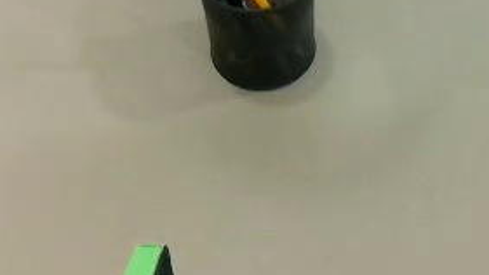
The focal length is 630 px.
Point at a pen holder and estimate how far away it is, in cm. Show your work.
Pixel: (265, 47)
Opposite edges: (207, 23), (314, 0)
Size in the image = sqrt((314 - 207)^2 + (23 - 0)^2) = 109 px
Actual size: about 7.5 cm
Distance = focal length * actual size / size in the image = 630 * 7.5 / 109 = 43.3 cm
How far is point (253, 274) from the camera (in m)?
0.398
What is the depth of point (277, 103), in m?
0.466
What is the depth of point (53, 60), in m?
0.479
